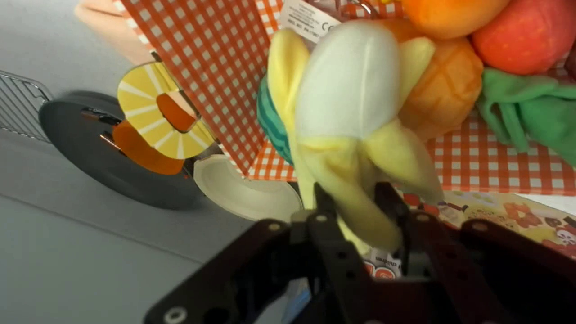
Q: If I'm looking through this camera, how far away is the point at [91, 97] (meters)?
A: approx. 0.456 meters
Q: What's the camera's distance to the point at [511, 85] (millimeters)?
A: approx. 196 millimeters
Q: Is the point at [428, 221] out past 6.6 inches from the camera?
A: no
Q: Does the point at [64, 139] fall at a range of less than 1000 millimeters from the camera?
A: yes
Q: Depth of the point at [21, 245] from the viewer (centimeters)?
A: approx. 66.1 centimeters
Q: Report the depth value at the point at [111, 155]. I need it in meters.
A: approx. 0.583 meters
